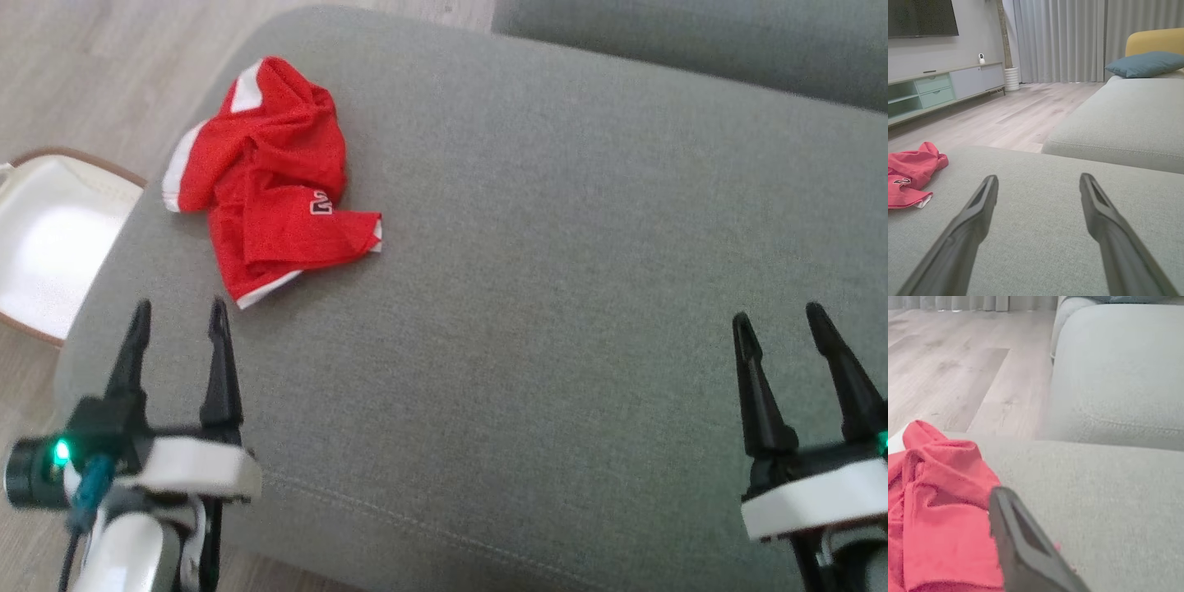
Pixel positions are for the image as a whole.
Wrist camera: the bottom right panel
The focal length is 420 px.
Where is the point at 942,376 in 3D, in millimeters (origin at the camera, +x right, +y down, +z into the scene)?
(-441, -329, 1985)

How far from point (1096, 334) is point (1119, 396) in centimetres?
46.0

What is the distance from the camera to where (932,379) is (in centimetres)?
192.8

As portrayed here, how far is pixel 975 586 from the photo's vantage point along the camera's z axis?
0.251 m

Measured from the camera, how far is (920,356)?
7.623 feet

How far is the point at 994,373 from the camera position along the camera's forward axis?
82.02 inches

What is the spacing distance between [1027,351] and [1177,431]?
192.1cm

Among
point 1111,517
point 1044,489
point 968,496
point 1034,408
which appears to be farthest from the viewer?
point 1034,408

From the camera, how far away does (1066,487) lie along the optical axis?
426 millimetres

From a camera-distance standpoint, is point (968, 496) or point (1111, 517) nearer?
point (968, 496)

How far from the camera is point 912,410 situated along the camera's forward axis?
1.571 meters

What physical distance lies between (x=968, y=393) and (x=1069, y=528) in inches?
59.17

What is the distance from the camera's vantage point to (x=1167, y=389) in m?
0.779

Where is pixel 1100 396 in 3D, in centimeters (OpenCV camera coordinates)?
(10.3, -8.1, 77.9)

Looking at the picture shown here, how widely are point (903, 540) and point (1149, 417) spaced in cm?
52.1

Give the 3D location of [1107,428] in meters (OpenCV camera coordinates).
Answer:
(0.105, -0.022, 0.711)

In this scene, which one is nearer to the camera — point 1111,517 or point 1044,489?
point 1111,517

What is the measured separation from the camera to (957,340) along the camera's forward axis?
8.929 ft

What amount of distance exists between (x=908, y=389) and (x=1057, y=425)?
1.170 metres

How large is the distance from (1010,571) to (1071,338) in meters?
1.228

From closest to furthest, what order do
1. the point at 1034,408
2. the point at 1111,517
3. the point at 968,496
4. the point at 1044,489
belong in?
the point at 968,496 < the point at 1111,517 < the point at 1044,489 < the point at 1034,408

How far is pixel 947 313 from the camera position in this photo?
11.947ft
